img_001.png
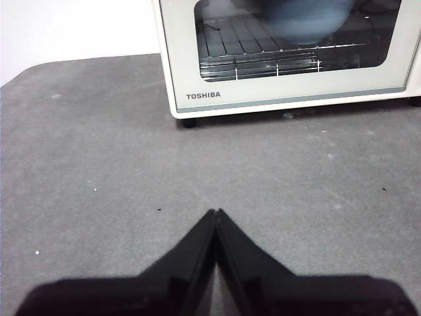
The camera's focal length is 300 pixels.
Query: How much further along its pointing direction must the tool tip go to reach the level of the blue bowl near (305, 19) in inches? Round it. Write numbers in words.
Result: ten inches
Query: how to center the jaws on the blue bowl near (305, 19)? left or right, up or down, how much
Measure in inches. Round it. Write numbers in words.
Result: right by four inches and up by four inches
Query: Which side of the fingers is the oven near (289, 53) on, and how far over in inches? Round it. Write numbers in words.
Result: right by three inches
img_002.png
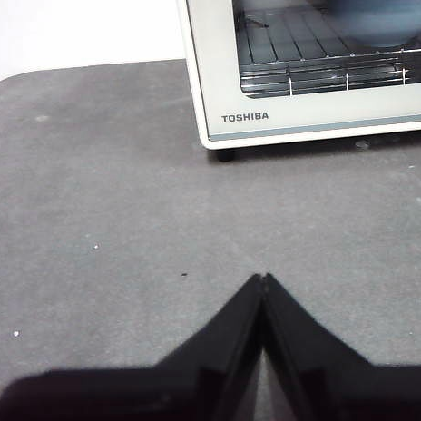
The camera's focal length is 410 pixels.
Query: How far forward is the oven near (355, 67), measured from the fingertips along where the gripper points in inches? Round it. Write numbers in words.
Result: ten inches
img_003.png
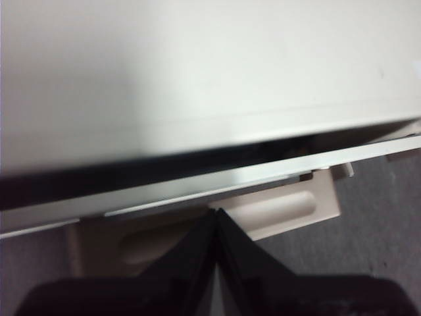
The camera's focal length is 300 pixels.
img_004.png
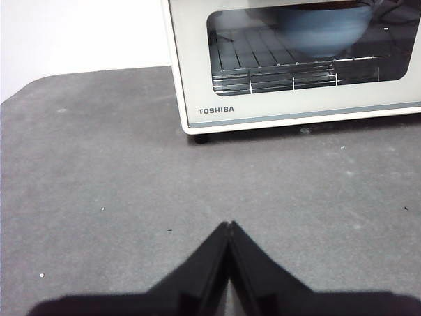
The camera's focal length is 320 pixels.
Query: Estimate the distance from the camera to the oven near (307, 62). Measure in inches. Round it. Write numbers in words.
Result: fourteen inches
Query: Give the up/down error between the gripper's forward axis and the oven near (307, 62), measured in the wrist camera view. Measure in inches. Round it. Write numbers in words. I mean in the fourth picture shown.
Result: up by two inches
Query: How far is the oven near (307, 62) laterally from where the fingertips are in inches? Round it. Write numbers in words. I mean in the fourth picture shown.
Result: right by three inches
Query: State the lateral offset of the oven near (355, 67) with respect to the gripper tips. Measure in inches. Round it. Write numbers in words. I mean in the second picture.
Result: right by three inches
